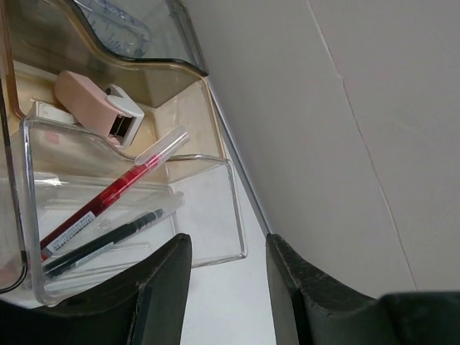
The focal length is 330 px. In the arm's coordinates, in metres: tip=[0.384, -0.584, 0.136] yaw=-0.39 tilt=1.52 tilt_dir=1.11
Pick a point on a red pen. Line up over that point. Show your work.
Red pen: at (105, 204)
Spot straight below the gripper: (85, 288)
Gap right in the picture ≈ -0.026 m (measured in the arm's xy plane; from this camera angle, the point appears right of the landing spot)
Gap up in the picture ≈ 0.032 m
Picture right, in the arm's axes = (cos(yaw), sin(yaw)) = (cos(-0.39), sin(-0.39)) = (0.925, -0.380)
Picture up, in the arm's axes = (-sin(yaw), cos(yaw)) = (0.380, 0.925)
Move = gap right * picture right + gap up * picture up = -0.026 * (0.925, -0.380) + 0.032 * (0.380, 0.925) = (-0.012, 0.039) m
New position = tip + move = (0.384, -0.584) + (-0.012, 0.039) = (0.372, -0.545) m
Length of the move = sqrt((-0.012)^2 + 0.039^2) = 0.041 m
Lined up already (within 0.02 m)? 0.041 >= 0.02, so no
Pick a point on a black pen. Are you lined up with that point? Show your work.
Black pen: at (105, 240)
Spot straight below the gripper: (85, 288)
Gap right in the picture ≈ -0.003 m
Gap up in the picture ≈ 0.028 m
Picture right, in the arm's axes = (cos(yaw), sin(yaw)) = (cos(-0.39), sin(-0.39)) = (0.925, -0.380)
Picture up, in the arm's axes = (-sin(yaw), cos(yaw)) = (0.380, 0.925)
Move = gap right * picture right + gap up * picture up = -0.003 * (0.925, -0.380) + 0.028 * (0.380, 0.925) = (0.008, 0.027) m
New position = tip + move = (0.384, -0.584) + (0.008, 0.027) = (0.392, -0.557) m
Length of the move = sqrt(0.008^2 + 0.027^2) = 0.028 m
Lined up (within 0.02 m)? 0.028 >= 0.02, so no
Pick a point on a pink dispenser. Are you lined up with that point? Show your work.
Pink dispenser: at (98, 104)
Spot straight below the gripper: (85, 288)
Gap right in the picture ≈ -0.050 m (measured in the arm's xy plane; from this camera angle, the point appears right of the landing spot)
Gap up in the picture ≈ 0.088 m
Picture right, in the arm's axes = (cos(yaw), sin(yaw)) = (cos(-0.39), sin(-0.39)) = (0.925, -0.380)
Picture up, in the arm's axes = (-sin(yaw), cos(yaw)) = (0.380, 0.925)
Move = gap right * picture right + gap up * picture up = -0.050 * (0.925, -0.380) + 0.088 * (0.380, 0.925) = (-0.013, 0.100) m
New position = tip + move = (0.384, -0.584) + (-0.013, 0.100) = (0.371, -0.484) m
Length of the move = sqrt((-0.013)^2 + 0.100^2) = 0.101 m
Lined up (within 0.02 m)? 0.101 >= 0.02, so no
